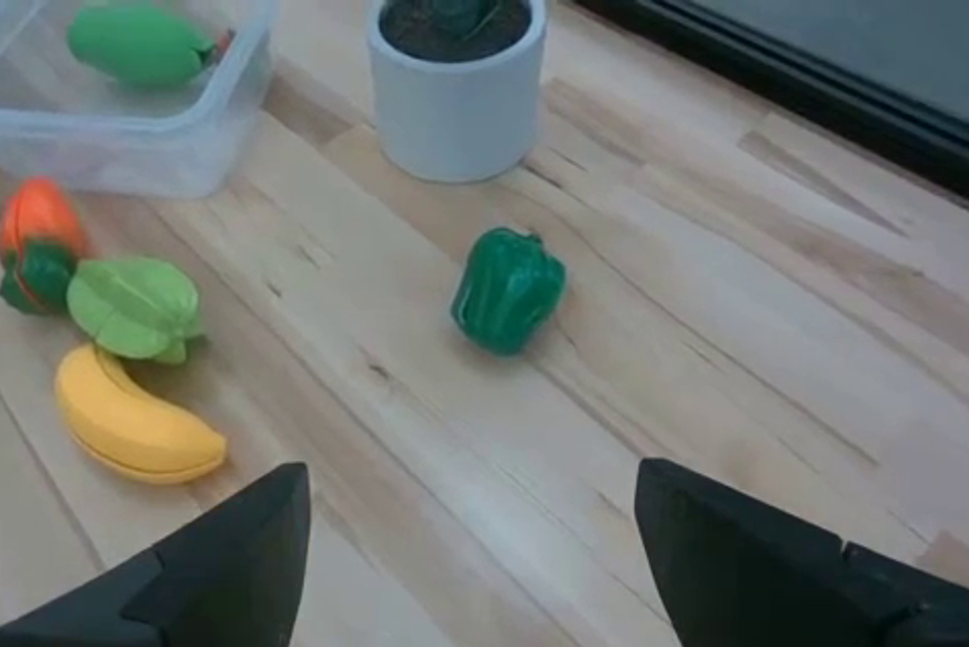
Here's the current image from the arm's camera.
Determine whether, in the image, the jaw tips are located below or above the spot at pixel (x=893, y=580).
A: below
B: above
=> B
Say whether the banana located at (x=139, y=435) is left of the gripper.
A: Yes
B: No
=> A
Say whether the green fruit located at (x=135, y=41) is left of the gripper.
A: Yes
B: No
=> A
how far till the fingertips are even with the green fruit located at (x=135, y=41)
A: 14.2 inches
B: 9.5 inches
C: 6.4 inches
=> A
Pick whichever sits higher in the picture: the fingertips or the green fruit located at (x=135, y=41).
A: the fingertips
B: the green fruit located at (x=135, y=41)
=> B
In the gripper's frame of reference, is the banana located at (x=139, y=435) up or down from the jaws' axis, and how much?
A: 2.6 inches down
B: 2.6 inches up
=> A
